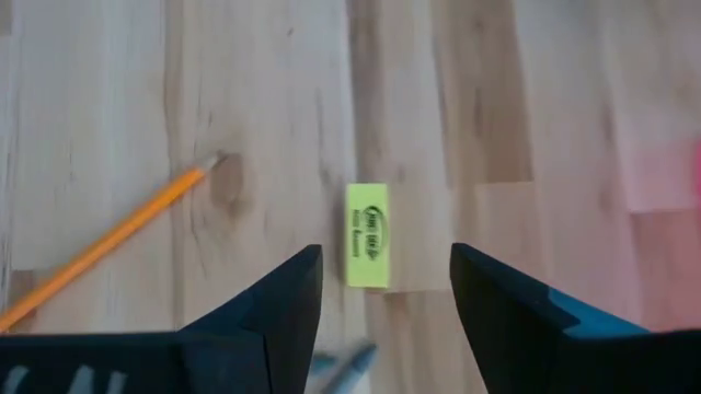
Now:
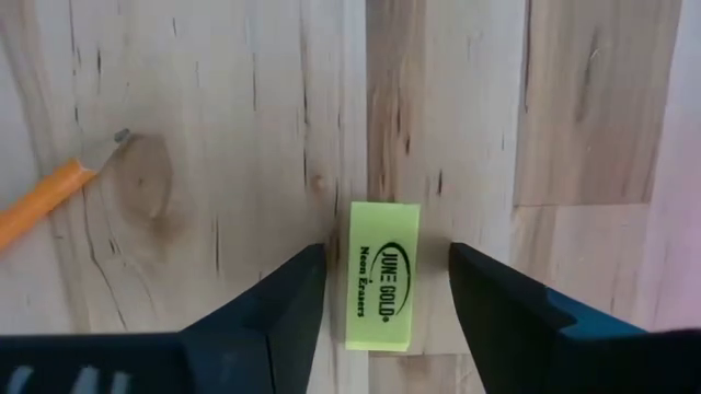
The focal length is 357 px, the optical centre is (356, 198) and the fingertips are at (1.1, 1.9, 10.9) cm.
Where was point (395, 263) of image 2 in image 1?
[375, 220]
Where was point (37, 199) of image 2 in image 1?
[166, 193]
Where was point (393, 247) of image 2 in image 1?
[373, 209]
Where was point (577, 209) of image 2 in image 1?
[487, 186]
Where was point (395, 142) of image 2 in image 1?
[372, 152]
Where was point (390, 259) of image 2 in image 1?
[371, 217]
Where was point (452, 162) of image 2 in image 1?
[408, 160]
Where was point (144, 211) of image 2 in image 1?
[225, 199]
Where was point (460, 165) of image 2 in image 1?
[412, 162]
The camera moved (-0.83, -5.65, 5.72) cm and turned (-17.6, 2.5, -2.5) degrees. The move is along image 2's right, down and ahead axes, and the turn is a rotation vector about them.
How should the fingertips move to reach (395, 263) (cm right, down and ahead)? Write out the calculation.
Match in image 1: (375, 220)
Lens distortion: small
With the camera's turn undone = (375, 220) rotated by (17.6, -2.5, 2.5) degrees = (361, 109)
Disparity in y = 109 - 263 = -154 px
Pixels from centre = 109 - 198 = -89 px
Depth = (focal length * move down - pixels from centre * move ahead) / disparity = (357 * (-5.65) - (-89) * 5.72) / (-154) = (-2017.05 - (-509.08)) / (-154) = -1507.97 / (-154) = 9.8 cm
Right of the camera = (x - centre x) * depth / focal length = (395 - 356) * 9.8 / 357 = 1.1 cm
Down from the camera = (y - centre y) * depth / focal length = (263 - 198) * 9.8 / 357 = 1.8 cm
Offset = (right, down, depth) - fingertips = (1.1, 1.8, 9.8) - (1.1, 1.9, 10.9) = (0.0, -0.1, -1.1) cm
Would closing now pinch that exact spot? yes
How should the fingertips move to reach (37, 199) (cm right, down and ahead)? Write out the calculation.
Match in image 1: (166, 193)
Lens distortion: small
With the camera's turn undone = (166, 193) rotated by (17.6, -2.5, 2.5) degrees = (136, 68)
Disparity in y = 68 - 199 = -131 px
Pixels from centre = 68 - 198 = -130 px
Depth = (focal length * move down - pixels from centre * move ahead) / disparity = (357 * (-5.65) - (-130) * 5.72) / (-131) = (-2017.05 - (-743.6)) / (-131) = -1273.45 / (-131) = 9.7 cm
Right of the camera = (x - centre x) * depth / focal length = (37 - 356) * 9.7 / 357 = -8.7 cm
Down from the camera = (y - centre y) * depth / focal length = (199 - 198) * 9.7 / 357 = 0.0 cm
Offset = (right, down, depth) - fingertips = (-8.7, 0.0, 9.7) - (1.1, 1.9, 10.9) = (-9.8, -1.9, -1.2) cm
Would closing now pinch that exact spot? no
